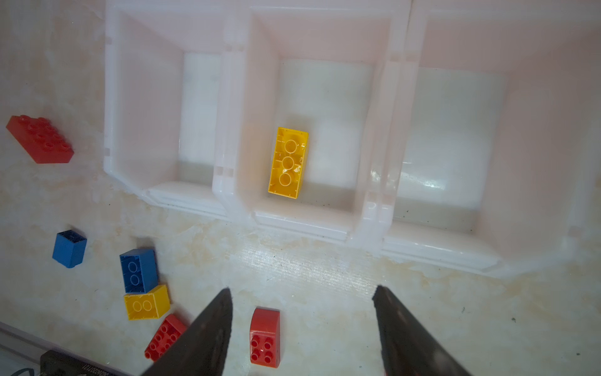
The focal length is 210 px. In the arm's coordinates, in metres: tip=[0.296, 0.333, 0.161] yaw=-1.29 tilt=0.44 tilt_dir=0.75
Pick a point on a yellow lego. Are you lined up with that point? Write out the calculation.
Yellow lego: pixel (288, 163)
Spot straight below the gripper: (323, 230)
Error right in the picture ≈ -0.038 m
Error up in the picture ≈ 0.058 m
Picture right, in the arm's axes = (cos(yaw), sin(yaw)) = (cos(-1.29), sin(-1.29)) = (0.277, -0.961)
Picture up, in the arm's axes = (-sin(yaw), cos(yaw)) = (0.961, 0.277)
Move = error right × picture right + error up × picture up = -0.038 × (0.277, -0.961) + 0.058 × (0.961, 0.277) = (0.045, 0.053) m
New position = tip + move = (0.296, 0.333) + (0.045, 0.053) = (0.341, 0.386) m
Distance to move = √(0.045² + 0.053²) = 0.070 m
Lined up (within 0.02 m)? 0.070 ≥ 0.02, so no
